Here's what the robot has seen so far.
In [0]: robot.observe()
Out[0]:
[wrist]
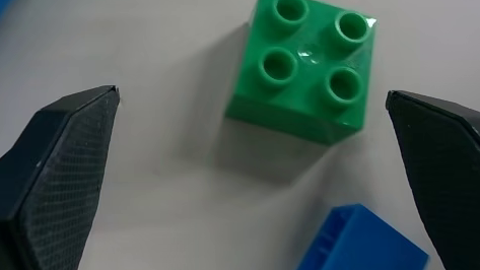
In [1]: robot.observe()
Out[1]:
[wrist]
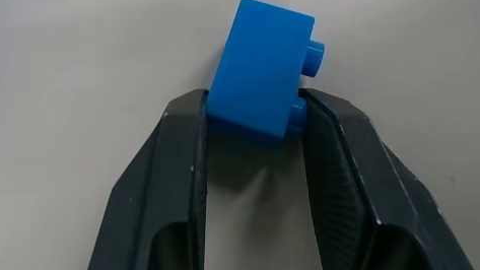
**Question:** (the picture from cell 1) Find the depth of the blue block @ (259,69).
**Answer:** Approximately 9.1 centimetres.

